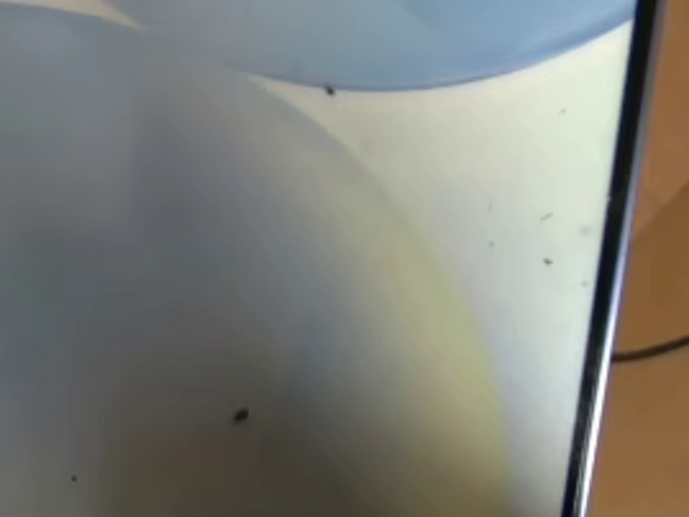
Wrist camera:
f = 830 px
[request] The spot at pixel (405, 208) from the spot at pixel (47, 497), distance (millimeters)? Digits only.
[reply] 44
[request] How far away does the spot at pixel (47, 497) sit from the point where this was shot (millimeters)? Digits only.
[reply] 78
[request] How far are the spot at pixel (500, 203) and the spot at pixel (78, 433) from each other (millimeters)? Digits only.
[reply] 44
[request] Give the depth of the spot at pixel (78, 1) relative to the camera. (Unit: millimeters) Digits only.
[reply] 66
